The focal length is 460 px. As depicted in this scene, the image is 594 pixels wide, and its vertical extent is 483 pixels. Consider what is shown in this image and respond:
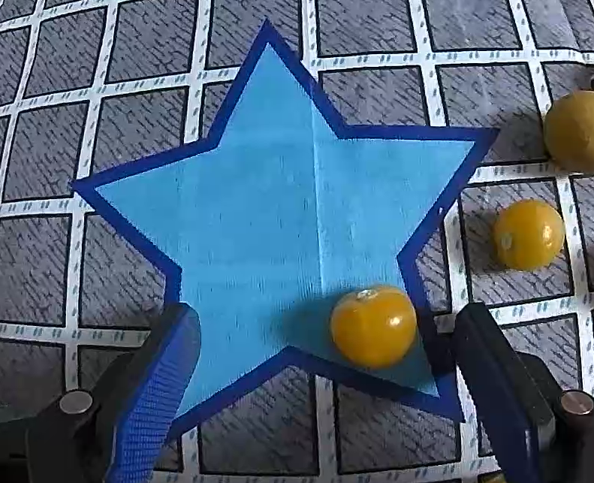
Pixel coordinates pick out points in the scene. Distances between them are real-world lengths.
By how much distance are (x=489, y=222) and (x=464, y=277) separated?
0.060ft

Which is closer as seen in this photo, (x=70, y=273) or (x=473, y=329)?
(x=473, y=329)

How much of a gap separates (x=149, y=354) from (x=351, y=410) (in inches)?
2.26

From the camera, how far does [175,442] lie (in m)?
0.124

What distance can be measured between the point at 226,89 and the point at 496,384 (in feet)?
0.392

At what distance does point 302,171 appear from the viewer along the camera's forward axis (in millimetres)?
138

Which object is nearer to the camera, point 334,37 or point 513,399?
point 513,399

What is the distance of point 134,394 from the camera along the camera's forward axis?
8.2cm

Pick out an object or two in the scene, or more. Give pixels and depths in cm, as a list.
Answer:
- grey checked tablecloth [398,29]: 14.6 cm
- yellow fruit [373,324]: 10.9 cm

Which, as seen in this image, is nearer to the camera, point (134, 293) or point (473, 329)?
point (473, 329)

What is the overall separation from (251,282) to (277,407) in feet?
0.119

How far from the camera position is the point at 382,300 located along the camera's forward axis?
111 mm

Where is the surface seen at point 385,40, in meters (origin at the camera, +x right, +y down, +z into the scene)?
(0.030, -0.068, 0.145)

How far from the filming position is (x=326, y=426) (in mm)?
121

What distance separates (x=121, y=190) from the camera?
14.3 centimetres

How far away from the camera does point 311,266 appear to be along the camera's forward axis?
0.131m

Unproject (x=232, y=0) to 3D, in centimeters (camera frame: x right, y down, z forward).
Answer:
(-2.5, -8.9, 15.5)

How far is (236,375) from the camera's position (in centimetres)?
12.7
